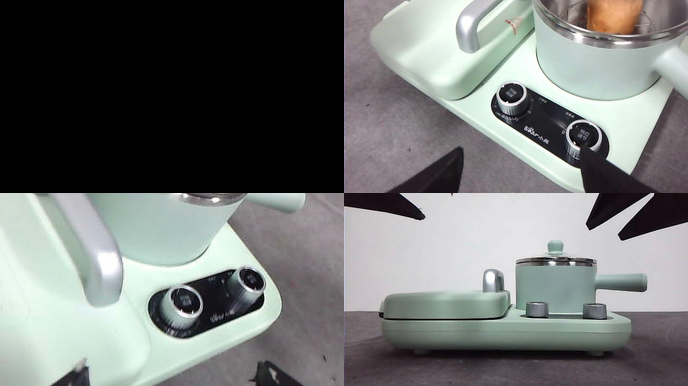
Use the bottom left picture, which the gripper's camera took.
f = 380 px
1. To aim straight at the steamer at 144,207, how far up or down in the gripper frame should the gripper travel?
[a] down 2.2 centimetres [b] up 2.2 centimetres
b
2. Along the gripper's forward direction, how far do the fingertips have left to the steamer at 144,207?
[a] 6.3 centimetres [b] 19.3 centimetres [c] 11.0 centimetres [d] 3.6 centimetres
b
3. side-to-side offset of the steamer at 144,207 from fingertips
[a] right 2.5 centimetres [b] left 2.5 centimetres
b
